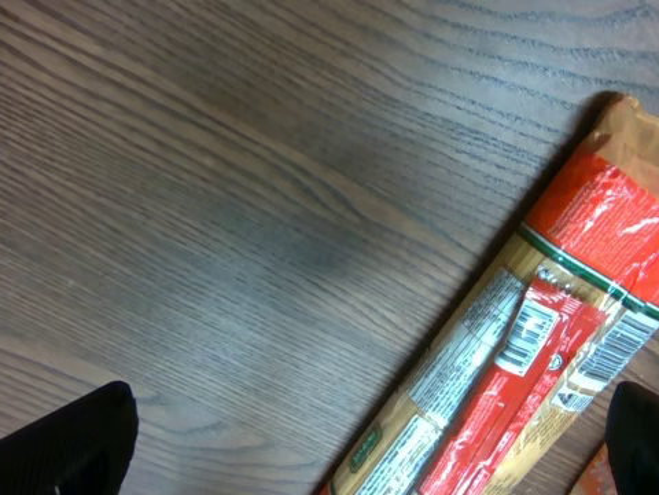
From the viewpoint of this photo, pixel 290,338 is 24.0 cm away.
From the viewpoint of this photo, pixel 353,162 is 20.5 cm away.
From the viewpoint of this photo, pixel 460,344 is 20.3 cm away.
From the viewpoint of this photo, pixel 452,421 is 20.8 cm away.
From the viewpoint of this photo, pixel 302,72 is 19.4 cm away.
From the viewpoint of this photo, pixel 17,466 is 6.6 cm away.
